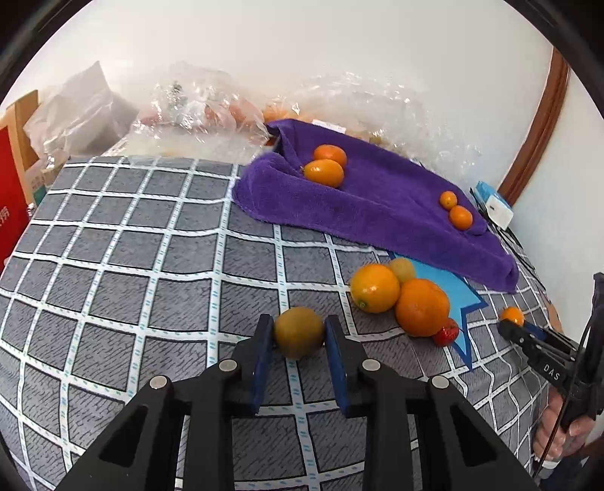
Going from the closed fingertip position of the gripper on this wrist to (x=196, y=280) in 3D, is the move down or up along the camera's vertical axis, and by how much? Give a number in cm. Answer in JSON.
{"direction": "up", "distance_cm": 2.4}

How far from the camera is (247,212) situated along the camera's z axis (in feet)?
0.590

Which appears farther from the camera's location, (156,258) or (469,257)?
(469,257)

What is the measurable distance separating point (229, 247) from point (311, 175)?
0.380 ft

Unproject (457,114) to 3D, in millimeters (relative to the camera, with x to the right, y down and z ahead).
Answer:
(386, -358, 378)

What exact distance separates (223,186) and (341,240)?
116 millimetres

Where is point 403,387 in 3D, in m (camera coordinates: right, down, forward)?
(0.035, 0.041, 0.063)

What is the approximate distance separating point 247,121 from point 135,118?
1.152ft

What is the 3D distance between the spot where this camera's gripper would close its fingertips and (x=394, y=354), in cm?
6.6

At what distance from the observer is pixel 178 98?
21.8 cm

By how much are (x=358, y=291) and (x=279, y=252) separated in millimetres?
62

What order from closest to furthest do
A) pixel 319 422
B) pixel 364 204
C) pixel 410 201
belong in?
1. pixel 319 422
2. pixel 364 204
3. pixel 410 201

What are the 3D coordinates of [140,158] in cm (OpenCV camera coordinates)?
(-16.3, -10.7, 18.2)

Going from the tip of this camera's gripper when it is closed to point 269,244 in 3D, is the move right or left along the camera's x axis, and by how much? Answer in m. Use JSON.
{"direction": "left", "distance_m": 0.021}

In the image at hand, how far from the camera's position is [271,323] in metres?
0.110

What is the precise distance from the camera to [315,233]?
0.188m

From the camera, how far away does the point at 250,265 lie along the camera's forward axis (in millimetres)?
150

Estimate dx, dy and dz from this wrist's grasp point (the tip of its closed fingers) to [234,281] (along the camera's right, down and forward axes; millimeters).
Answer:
(-39, -23, 7)

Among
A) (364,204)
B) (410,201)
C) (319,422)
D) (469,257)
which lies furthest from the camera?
(410,201)

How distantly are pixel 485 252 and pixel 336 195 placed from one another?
0.602 feet

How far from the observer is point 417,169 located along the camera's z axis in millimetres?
332

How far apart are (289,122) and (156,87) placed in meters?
0.216

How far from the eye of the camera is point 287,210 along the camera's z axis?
0.177 metres

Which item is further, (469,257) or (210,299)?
(469,257)

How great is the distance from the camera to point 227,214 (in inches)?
6.81

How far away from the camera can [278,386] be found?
0.103m
